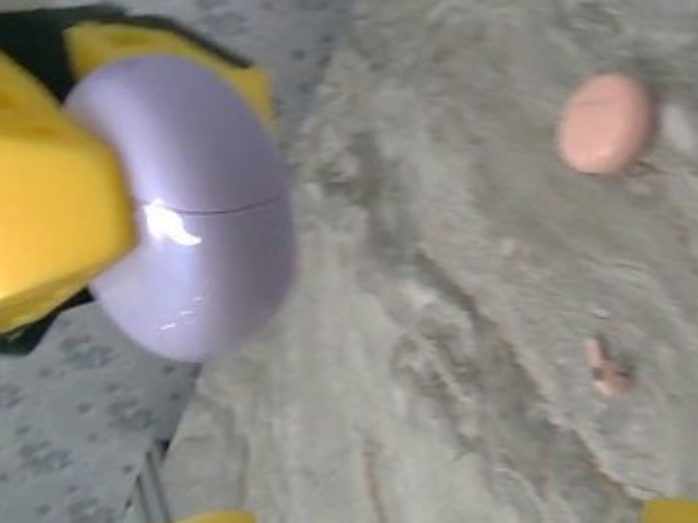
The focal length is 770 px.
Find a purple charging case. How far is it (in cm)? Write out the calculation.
Position in the image: (204, 279)
Endpoints: (164, 55), (206, 357)
Apparent size = √((206 − 164)² + (357 − 55)²) = 305 px
Physical size ≈ 4.7 cm
Distance = focal length × physical size / apparent size = 770 × 4.7 / 305 = 11.9 cm
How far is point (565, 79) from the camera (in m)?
0.42
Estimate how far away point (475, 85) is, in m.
0.49
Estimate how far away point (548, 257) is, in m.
0.39
